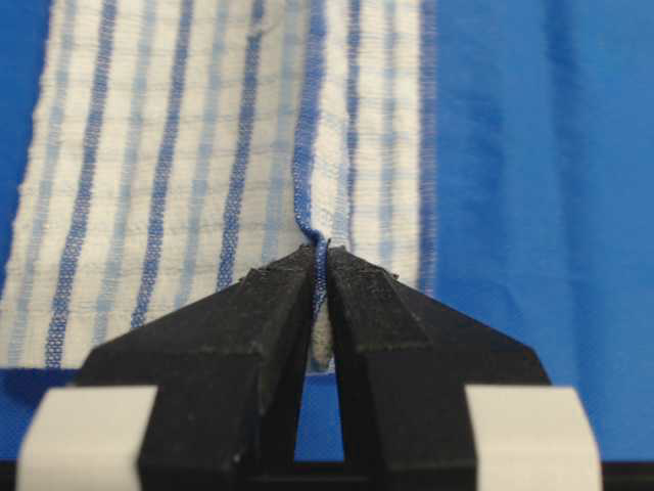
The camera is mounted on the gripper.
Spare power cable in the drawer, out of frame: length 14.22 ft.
Operator: Find the real distance, not the image one, between the spot at pixel (x=127, y=283) and the spot at pixel (x=573, y=24). I need it in cm. Number only.
Robot: 18.2
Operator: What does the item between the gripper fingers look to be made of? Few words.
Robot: Woven fabric, maybe cotton
Operator: At what distance from the camera does the spot at pixel (x=501, y=16) appear, in cm? Number only.
Robot: 23.6
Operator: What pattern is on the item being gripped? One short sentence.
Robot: It has dark and light blue stripes on an off-white background.
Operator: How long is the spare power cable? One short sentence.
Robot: The spare power cable is 14.22 ft long.
Operator: Please compute the straight-line distance between the spot at pixel (x=652, y=269) and the towel at (x=205, y=165). I need it in cm. Number only.
Robot: 15.3
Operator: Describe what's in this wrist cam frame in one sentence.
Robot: A black gripper with a white patch on each side is pinching the edge of a striped cloth over a blue surface.
